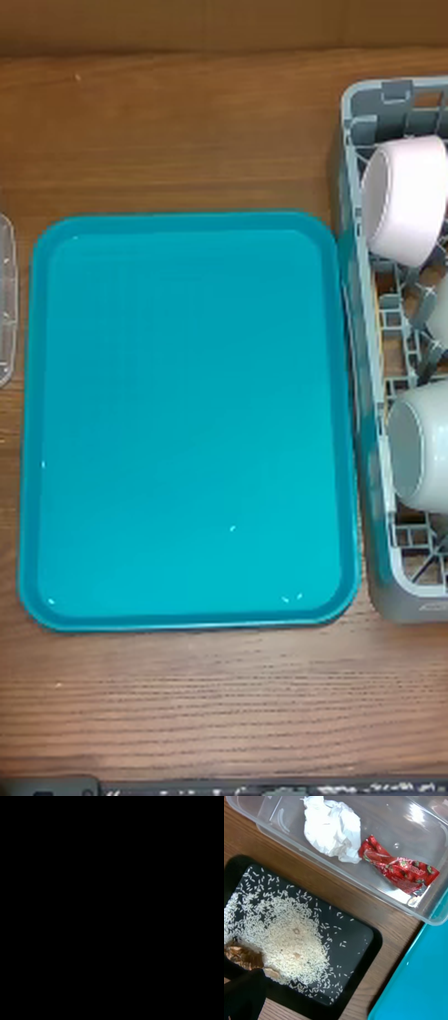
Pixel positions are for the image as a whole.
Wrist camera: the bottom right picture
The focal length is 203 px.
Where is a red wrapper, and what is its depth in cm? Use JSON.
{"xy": [400, 868], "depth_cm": 32.1}
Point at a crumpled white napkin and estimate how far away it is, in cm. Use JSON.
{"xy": [329, 827], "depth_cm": 30.4}
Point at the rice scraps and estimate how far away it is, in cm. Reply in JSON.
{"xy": [285, 939], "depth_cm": 35.1}
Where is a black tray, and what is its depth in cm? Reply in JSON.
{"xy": [358, 942], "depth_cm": 36.3}
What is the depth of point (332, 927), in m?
0.357
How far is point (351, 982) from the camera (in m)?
0.367
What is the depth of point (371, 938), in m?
0.365
